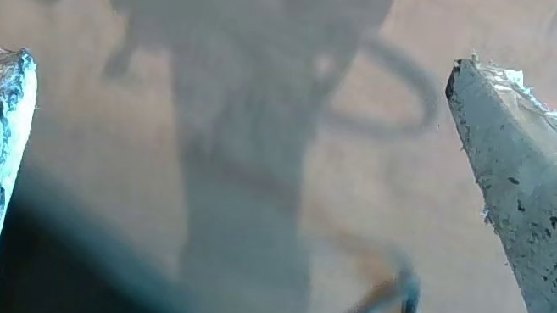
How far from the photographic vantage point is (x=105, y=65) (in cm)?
30.2

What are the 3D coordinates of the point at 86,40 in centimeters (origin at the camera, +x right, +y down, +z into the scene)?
(-10.7, -6.5, 29.1)

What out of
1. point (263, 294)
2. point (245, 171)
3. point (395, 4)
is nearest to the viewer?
point (395, 4)

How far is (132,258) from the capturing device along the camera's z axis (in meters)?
0.43

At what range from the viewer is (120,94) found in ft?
1.04

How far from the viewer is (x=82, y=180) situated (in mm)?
374

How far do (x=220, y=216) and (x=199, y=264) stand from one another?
62mm

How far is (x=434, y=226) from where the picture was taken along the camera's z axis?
0.37 meters

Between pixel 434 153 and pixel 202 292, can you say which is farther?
pixel 202 292

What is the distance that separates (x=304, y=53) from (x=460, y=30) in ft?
0.24

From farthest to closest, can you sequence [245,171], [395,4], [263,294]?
[263,294] → [245,171] → [395,4]

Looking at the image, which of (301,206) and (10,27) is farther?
(301,206)

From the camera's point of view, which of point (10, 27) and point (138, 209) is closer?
point (10, 27)

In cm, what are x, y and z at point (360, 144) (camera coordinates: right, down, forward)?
(4.6, -0.7, 32.5)

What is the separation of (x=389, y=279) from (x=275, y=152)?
0.14 m

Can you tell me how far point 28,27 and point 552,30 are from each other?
26.6 cm

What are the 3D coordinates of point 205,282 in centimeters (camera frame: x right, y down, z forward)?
(-5.9, 10.0, 44.3)

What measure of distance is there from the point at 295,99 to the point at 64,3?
0.449ft

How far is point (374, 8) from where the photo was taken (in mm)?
264

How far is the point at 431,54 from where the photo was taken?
0.28m

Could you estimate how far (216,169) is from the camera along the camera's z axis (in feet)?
1.16

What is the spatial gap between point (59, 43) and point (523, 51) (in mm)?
240

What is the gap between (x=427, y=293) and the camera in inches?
16.29
